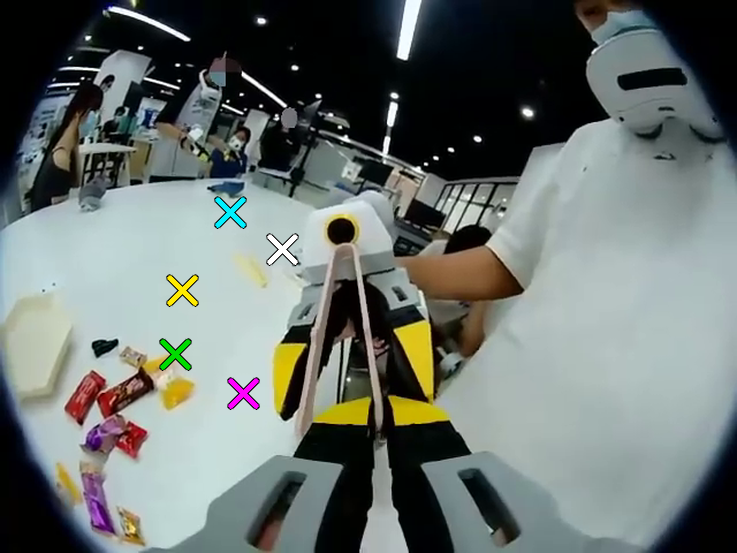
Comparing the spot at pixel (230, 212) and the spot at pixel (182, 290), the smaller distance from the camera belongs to the spot at pixel (182, 290).
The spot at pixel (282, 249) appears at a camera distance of 75.2 centimetres.
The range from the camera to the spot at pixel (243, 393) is 27.3 centimetres.
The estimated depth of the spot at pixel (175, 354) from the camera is 25.4 centimetres.
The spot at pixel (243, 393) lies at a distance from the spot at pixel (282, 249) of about 55.9 centimetres.
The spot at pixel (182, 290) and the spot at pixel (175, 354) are 16.6 centimetres apart.
